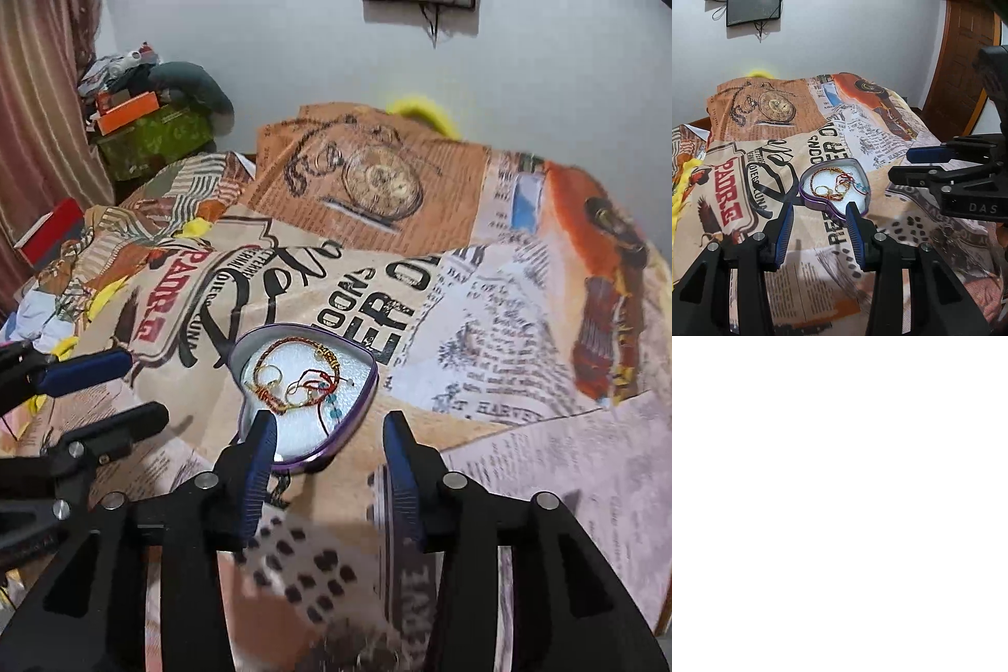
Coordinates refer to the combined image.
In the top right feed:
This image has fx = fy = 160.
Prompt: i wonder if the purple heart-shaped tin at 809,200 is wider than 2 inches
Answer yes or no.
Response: yes

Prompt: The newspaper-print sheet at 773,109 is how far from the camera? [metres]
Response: about 0.457 metres

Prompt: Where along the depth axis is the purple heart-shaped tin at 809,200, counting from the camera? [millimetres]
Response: about 207 millimetres

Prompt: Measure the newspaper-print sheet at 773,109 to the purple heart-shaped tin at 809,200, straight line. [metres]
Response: about 0.360 metres

